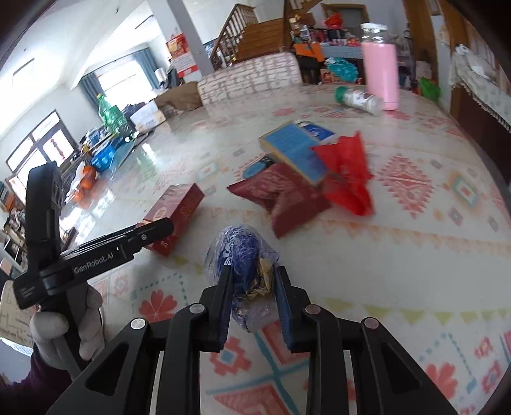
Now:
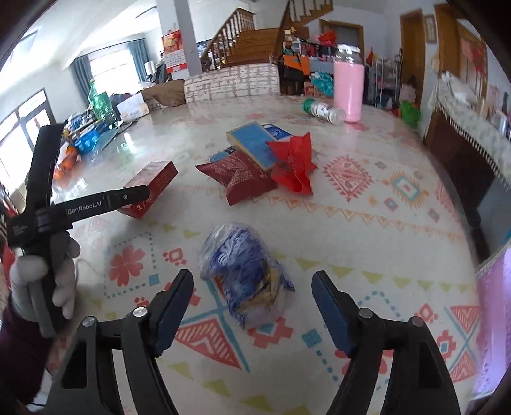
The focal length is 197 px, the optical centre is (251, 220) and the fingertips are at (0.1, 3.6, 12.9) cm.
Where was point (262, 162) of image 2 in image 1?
[309, 175]
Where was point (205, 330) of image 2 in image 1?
[260, 397]
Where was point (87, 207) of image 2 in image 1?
[96, 262]
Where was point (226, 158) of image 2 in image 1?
[266, 175]
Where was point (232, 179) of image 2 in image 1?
[277, 205]
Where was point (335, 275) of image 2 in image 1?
[406, 321]
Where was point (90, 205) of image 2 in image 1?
[99, 259]
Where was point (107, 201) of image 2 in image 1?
[121, 252]
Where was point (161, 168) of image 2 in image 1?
[184, 193]
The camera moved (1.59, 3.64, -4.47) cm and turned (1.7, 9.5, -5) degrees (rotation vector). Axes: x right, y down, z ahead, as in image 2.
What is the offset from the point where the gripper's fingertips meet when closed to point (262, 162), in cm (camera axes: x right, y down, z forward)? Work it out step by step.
Match in image 1: (309, 175)
Lens distortion: small
With the camera's turn undone = (309, 175) rotated by (-1.7, -9.5, 5) degrees = (278, 186)
Disparity in y = 186 - 162 = 24 px
Pixels from centre = 186 - 220 = -34 px
Depth = (focal length · move down - pixels from centre · move ahead) / disparity = (197 · 3.64 - (-34) · (-4.47)) / 24 = (717.08 - 151.98) / 24 = 565.1 / 24 = 23.5 cm
Right of the camera ≈ 1.3 cm
Down from the camera ≈ -7.1 cm
From the fingertips = (right, down, depth) - fingertips = (1.3, -7.1, 23.5) - (0.1, 3.6, 12.9) = (1.2, -10.7, 10.6) cm
Between the fingers? no
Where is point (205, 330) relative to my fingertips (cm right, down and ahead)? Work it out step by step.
Match in image 1: (260, 397)
Lens distortion: too large to triangulate
Estimated depth ≈ 13.1 cm
Right of the camera ≈ -3.6 cm
Down from the camera ≈ 8.5 cm
From the fingertips = (right, down, depth) - fingertips = (-3.6, 8.5, 13.1) - (0.1, 3.6, 12.9) = (-3.7, 4.9, 0.2) cm
Between the fingers? no
